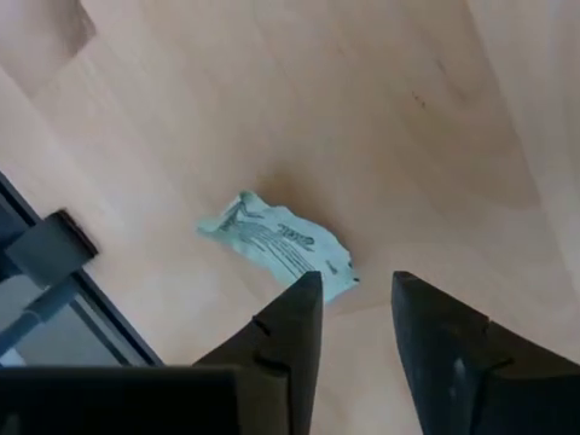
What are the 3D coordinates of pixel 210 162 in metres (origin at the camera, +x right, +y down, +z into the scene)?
(-0.025, -0.018, 0.129)

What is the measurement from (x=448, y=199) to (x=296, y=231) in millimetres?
49

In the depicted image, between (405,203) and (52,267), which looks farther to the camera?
(52,267)

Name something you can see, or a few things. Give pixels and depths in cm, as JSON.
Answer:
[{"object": "crumpled packet", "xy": [277, 243], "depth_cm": 13.5}]

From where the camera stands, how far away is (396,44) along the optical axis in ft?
0.298

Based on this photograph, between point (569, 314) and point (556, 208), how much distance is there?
3.5 cm

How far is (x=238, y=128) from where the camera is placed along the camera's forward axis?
0.391 feet

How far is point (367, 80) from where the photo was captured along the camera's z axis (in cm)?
9.8

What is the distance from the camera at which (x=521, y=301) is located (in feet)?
0.360

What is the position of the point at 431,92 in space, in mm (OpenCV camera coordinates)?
(35, -30, 93)

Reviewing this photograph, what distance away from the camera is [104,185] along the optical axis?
0.507ft

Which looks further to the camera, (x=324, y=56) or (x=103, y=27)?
(x=103, y=27)

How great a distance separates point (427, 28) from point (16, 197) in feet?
0.592

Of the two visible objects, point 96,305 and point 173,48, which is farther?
point 96,305

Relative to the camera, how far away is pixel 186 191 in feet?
0.458

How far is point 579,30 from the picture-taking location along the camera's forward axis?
0.249 feet

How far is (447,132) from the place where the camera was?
96mm

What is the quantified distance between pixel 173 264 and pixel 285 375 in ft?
0.378
